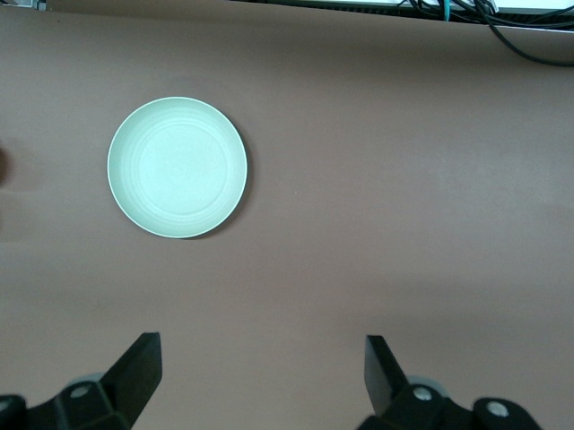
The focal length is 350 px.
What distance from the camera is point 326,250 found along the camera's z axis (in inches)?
22.87

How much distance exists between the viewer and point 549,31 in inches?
22.46

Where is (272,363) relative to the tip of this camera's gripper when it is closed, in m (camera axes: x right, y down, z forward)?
(-0.018, 0.189, 0.421)

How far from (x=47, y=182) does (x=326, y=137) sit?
478mm

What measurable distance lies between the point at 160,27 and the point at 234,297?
471 millimetres

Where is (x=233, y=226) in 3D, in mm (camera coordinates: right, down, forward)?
(-93, 16, 581)

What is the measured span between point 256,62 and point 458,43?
1.111 ft

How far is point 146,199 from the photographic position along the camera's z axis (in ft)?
1.889

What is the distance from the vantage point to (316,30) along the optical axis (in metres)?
0.573

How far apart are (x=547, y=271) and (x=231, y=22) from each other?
67.5cm

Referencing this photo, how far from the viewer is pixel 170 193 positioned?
0.577 metres

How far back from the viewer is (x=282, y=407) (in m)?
0.586

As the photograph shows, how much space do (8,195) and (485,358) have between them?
2.804ft

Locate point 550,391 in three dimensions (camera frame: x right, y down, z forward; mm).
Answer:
(439, 296, 579)

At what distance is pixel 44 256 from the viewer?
587mm

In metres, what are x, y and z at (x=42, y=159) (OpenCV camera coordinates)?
(-0.418, -0.098, 0.583)

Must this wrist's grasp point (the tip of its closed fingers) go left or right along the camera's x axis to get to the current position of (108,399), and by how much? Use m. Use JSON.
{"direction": "left", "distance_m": 0.047}

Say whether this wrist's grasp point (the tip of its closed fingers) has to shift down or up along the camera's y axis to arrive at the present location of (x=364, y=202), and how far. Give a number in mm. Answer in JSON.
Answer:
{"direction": "up", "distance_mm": 82}

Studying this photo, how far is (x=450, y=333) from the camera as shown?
1.906 feet

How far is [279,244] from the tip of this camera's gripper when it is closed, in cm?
41.8

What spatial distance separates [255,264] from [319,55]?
0.364 m

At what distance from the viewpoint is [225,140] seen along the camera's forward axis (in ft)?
1.872
